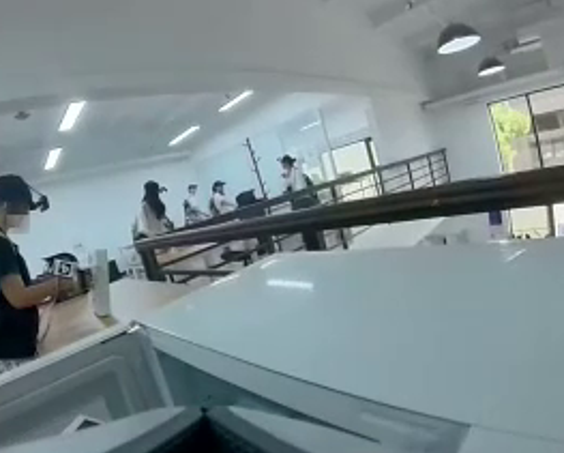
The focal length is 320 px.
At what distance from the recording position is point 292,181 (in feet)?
17.084

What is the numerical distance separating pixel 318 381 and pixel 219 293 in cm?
23.7

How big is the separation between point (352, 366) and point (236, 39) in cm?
368.4

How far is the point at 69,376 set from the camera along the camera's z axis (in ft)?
0.899

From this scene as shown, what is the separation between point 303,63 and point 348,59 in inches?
44.95

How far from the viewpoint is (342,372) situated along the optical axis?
18.4 cm

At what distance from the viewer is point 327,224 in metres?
1.065

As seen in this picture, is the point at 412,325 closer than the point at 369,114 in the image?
Yes

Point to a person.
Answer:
[5, 275]

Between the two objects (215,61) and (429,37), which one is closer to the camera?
(215,61)

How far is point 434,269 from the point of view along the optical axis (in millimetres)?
316

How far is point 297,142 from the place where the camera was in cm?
530.1

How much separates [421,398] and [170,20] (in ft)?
11.041

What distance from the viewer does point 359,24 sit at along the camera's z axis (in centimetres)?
514.9

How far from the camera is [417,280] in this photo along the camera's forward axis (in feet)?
0.981

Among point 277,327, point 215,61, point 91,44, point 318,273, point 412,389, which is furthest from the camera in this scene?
point 215,61

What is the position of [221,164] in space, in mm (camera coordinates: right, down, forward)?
(-981, -1055, 5349)

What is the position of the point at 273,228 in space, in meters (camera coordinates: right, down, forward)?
(-0.031, 0.008, 1.232)
